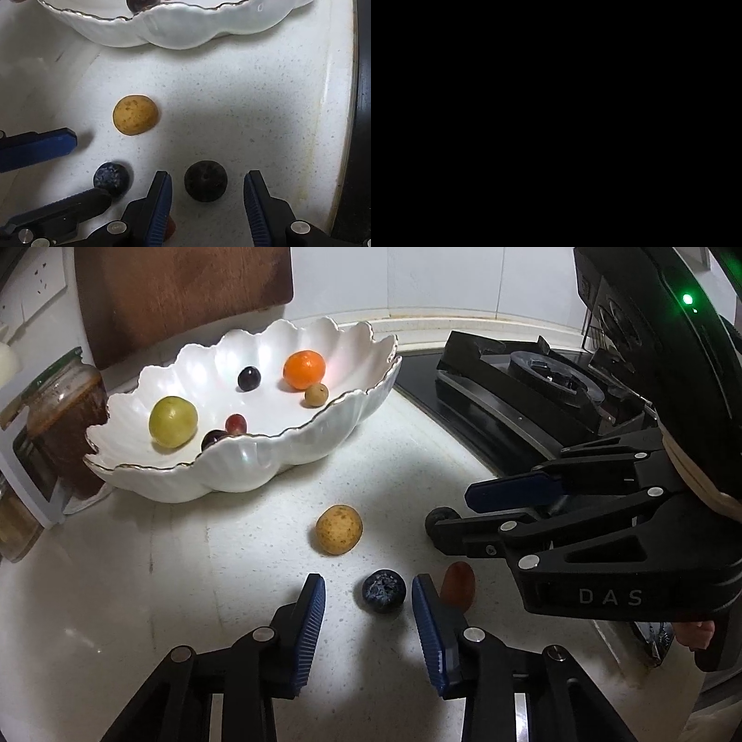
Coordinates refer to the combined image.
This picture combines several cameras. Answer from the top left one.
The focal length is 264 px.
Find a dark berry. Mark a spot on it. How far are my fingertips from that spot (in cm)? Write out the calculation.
Where the fingertips would meet: at (209, 179), depth ≈ 12.9 cm
Dark berry: at (206, 179), depth ≈ 13.0 cm
Ahead = object depth - fingertip depth = 13.0 - 12.9 = 0.1 cm
Right of the fingertips ≈ -0.2 cm
Down from the fingertips ≈ 0.0 cm
Straight-line distance = √(ahead² + right² + down²) = √(0.1² + (-0.2)² + 0.0²) = 0.2 cm
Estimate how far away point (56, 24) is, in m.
0.269
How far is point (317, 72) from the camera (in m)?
0.172
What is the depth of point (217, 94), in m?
0.174
